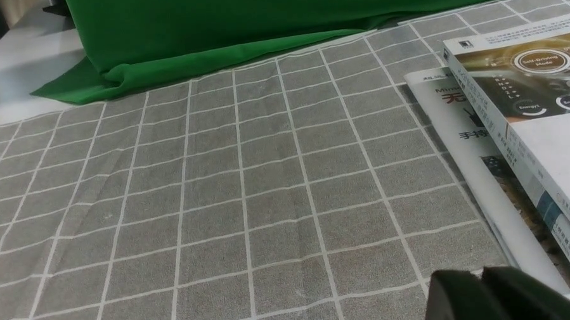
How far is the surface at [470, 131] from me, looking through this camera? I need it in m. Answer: Depth: 0.410 m.
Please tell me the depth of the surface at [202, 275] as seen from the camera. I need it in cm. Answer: The surface at [202, 275] sits about 35.3 cm away.
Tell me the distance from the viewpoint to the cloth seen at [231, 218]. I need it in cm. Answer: Close to 39.3 cm.
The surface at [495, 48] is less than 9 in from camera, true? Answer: No.
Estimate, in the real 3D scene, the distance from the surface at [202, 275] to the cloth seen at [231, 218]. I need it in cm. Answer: Somewhere around 5.3 cm.
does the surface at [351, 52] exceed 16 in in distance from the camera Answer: Yes.
